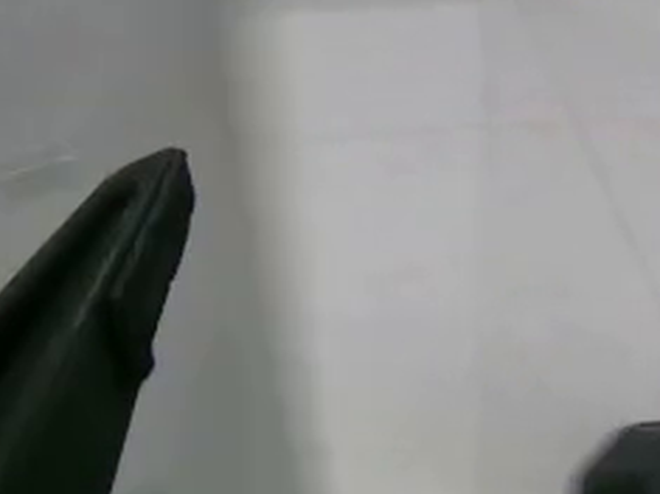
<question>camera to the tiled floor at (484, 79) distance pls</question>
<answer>Roughly 57.1 inches.</answer>
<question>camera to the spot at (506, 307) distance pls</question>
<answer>Roughly 43.2 inches.</answer>
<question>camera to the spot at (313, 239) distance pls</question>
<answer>Roughly 46.7 inches.</answer>
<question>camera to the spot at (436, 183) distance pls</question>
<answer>Roughly 50.6 inches.</answer>
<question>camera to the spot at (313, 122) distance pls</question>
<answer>Roughly 54.4 inches.</answer>
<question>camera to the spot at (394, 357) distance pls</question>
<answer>Roughly 40.1 inches.</answer>
